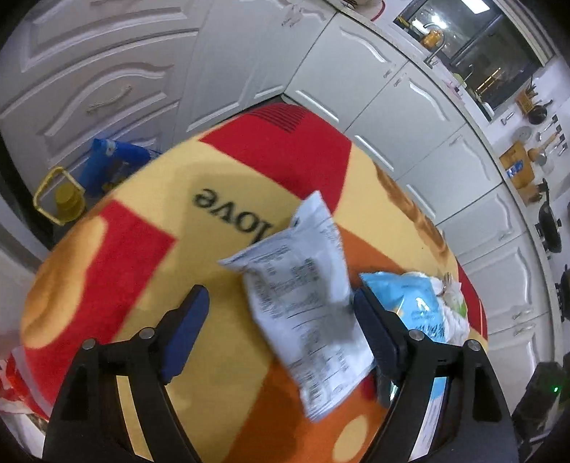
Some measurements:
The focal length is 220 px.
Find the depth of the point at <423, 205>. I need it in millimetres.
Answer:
1309mm
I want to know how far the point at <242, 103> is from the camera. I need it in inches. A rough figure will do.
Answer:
35in
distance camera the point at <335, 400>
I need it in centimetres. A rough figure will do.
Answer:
10cm
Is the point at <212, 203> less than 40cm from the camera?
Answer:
yes
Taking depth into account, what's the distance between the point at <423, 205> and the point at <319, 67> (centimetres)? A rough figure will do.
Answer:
110cm
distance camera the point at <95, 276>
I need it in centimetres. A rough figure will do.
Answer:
9cm
